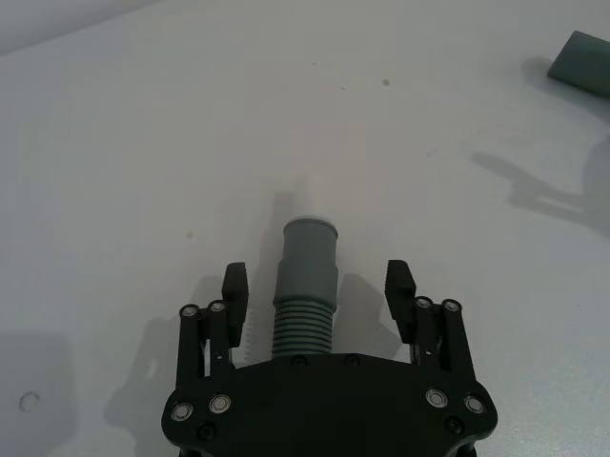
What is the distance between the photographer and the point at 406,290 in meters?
0.15

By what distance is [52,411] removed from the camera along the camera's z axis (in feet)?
0.55

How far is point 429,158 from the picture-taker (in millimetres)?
232

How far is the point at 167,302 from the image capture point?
191 millimetres

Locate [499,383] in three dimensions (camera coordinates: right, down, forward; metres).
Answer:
(0.089, 0.070, 0.169)

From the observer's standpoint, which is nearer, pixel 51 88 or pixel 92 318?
pixel 92 318

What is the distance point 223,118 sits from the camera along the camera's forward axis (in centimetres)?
24.9

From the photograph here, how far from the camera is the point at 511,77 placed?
268 mm

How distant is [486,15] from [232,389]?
0.34m

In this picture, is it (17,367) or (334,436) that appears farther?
(17,367)

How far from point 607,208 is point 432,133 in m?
0.11

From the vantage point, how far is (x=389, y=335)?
0.592 ft

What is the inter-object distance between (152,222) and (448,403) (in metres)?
0.17

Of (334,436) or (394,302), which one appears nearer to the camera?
(334,436)

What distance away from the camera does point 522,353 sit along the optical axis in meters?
0.18

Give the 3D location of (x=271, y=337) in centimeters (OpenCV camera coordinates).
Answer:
(-1.6, 5.2, 18.1)

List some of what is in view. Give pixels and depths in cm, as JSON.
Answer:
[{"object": "smooth grey cuff", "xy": [311, 249], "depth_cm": 16.6}]

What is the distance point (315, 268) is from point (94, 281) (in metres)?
0.12
